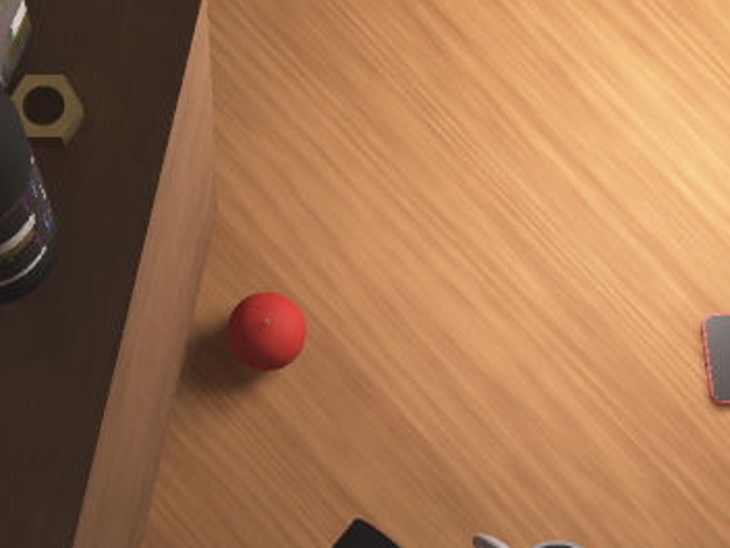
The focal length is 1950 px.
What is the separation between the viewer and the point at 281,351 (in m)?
1.554

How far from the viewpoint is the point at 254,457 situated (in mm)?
1582

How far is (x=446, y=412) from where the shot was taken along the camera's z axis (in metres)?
1.600

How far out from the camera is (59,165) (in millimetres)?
1140

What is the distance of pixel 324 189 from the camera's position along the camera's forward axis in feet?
5.389

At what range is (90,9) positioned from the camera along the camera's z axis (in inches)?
45.89

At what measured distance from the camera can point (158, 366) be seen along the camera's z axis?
1.386 meters

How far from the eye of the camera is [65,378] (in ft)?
3.635

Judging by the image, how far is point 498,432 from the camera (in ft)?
5.245
